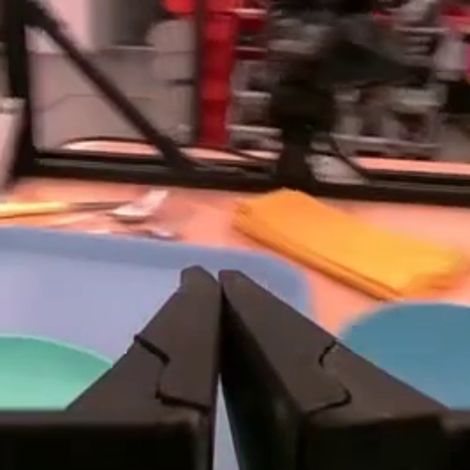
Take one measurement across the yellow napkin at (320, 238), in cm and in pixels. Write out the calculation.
Actual size ≈ 21.8 cm
Edges: (238, 208), (451, 286)
Size in pixels = √((451 − 238)² + (286 − 208)²) = 227 px
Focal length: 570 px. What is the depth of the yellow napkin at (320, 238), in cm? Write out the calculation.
Depth = focal length × actual size ÷ size in pixels = 570 × 21.8 ÷ 227 = 54.7 cm
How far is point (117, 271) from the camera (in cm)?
50.7
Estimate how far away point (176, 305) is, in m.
0.09
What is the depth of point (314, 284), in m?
0.49
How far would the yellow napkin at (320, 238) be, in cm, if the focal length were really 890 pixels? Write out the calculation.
Depth = focal length × actual size ÷ size in pixels = 890 × 21.8 ÷ 227 = 85.5 cm
